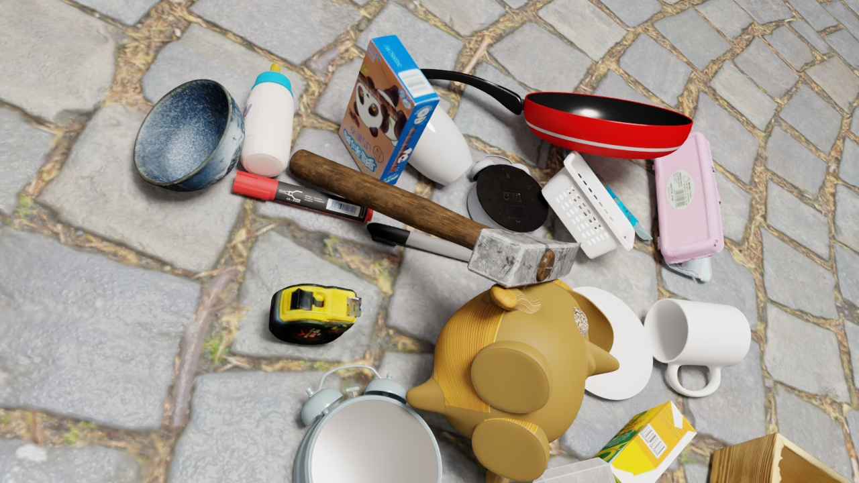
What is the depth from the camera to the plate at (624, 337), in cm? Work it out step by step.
Edges: (602, 289), (616, 401)
Actual size across the view: about 12.8 cm
Size in the image = sqrt((616 - 602)^2 + (401 - 289)^2) = 113 px
Focal length: about 620 px
Distance from the camera = focal length * actual size / size in the image = 620 * 12.8 / 113 = 70.2 cm
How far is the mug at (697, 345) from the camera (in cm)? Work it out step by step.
Edges: (646, 336), (751, 336)
Actual size across the view: about 12.3 cm
Size in the image = 751 - 646 = 105 px
Distance from the camera = focal length * actual size / size in the image = 620 * 12.3 / 105 = 72.6 cm
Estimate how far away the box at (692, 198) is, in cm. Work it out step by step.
Edges: (692, 132), (700, 281)
Actual size across the view: about 20.6 cm
Size in the image = sqrt((700 - 692)^2 + (281 - 132)^2) = 149 px
Distance from the camera = focal length * actual size / size in the image = 620 * 20.6 / 149 = 85.7 cm
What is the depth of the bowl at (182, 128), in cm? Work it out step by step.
Edges: (189, 81), (189, 191)
Actual size across the view: about 10.8 cm
Size in the image = 191 - 81 = 110 px
Distance from the camera = focal length * actual size / size in the image = 620 * 10.8 / 110 = 60.9 cm
